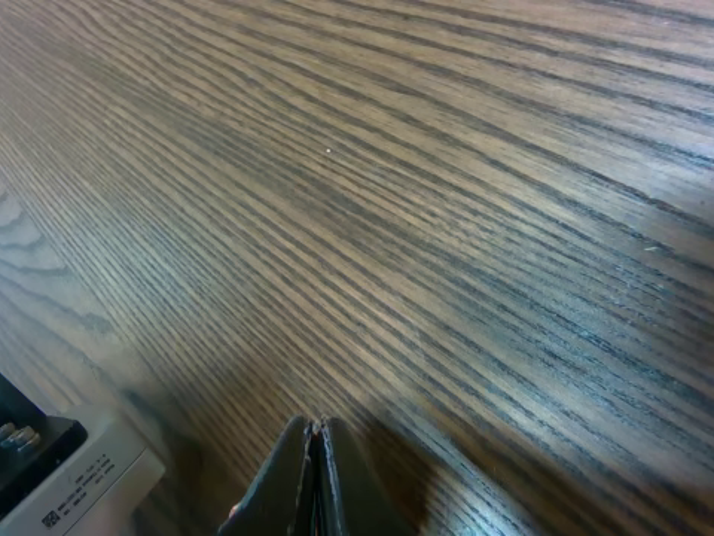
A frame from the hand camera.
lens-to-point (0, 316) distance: 25.4cm
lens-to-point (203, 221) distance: 16.0cm
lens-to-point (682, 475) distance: 8.6cm
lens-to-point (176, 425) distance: 16.1cm
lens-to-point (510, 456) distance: 10.1cm
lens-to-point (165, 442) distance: 16.4cm
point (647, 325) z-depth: 8.9cm
